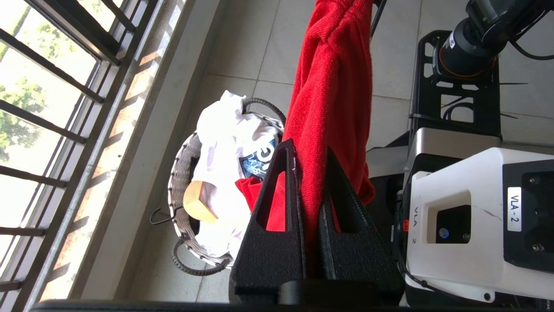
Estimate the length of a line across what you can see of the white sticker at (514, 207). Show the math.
True size ≈ 4.1 cm
Endpoints: (514, 186), (514, 231)
Size in pixels = 231 - 186 = 45 px
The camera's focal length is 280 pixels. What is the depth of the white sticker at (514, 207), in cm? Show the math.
Distance from the camera = focal length × true size / size in pixels = 280 × 4.1 / 45 = 25.5 cm
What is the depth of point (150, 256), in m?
1.01
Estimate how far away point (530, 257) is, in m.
0.24
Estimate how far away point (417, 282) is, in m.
0.45
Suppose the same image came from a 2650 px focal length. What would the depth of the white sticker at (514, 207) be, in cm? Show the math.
Distance from the camera = focal length × true size / size in pixels = 2650 × 4.1 / 45 = 241.4 cm
